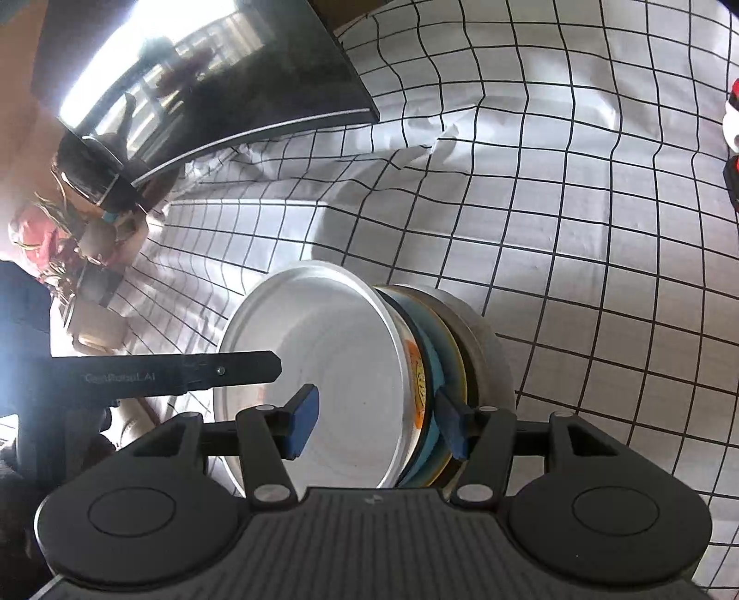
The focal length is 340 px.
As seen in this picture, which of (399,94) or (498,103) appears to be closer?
(498,103)

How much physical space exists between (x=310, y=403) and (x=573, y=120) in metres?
0.32

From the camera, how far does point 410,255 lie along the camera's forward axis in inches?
13.00

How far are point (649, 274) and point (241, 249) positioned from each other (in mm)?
440

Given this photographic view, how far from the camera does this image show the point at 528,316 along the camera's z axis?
0.26 metres

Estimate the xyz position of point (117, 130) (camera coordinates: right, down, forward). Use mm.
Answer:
(-511, -362, 474)

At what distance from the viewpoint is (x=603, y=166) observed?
26.2cm

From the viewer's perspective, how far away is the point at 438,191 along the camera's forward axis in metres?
0.34

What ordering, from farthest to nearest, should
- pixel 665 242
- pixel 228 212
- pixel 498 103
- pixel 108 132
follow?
pixel 108 132 > pixel 228 212 > pixel 498 103 > pixel 665 242

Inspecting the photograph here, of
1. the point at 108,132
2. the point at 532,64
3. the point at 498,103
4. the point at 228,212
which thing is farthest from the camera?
the point at 108,132

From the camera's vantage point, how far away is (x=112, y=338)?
575 millimetres

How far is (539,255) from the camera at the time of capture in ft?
0.89

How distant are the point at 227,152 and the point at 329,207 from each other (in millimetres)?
338

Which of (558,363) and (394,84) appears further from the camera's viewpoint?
(394,84)

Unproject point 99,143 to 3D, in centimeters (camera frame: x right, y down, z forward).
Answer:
(-65.2, -40.1, 54.9)

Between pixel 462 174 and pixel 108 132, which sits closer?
pixel 462 174

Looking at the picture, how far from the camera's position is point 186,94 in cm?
33.8

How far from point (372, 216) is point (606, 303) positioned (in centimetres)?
23.3

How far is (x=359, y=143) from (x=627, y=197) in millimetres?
321

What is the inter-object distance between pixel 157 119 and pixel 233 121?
0.18m

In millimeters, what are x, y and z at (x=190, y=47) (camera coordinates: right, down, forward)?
(-200, -289, 253)

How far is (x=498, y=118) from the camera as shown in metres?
0.29

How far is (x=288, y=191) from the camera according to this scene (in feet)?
1.22
